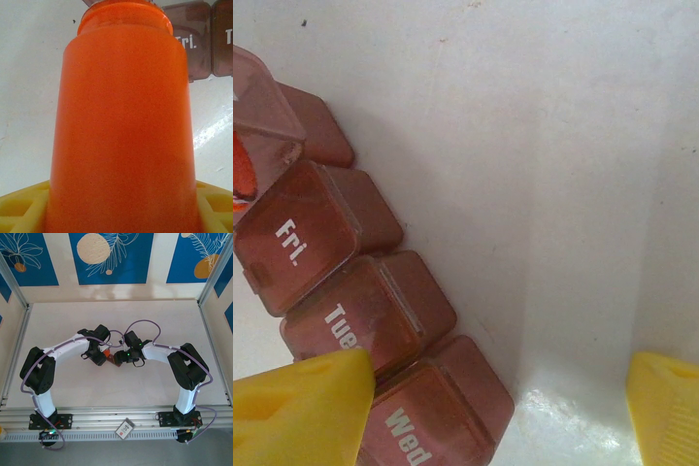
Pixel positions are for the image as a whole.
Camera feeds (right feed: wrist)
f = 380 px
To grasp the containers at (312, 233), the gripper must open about 1.1 in.
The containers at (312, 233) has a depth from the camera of 3.7 in.
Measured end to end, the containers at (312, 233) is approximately 1.6 in.
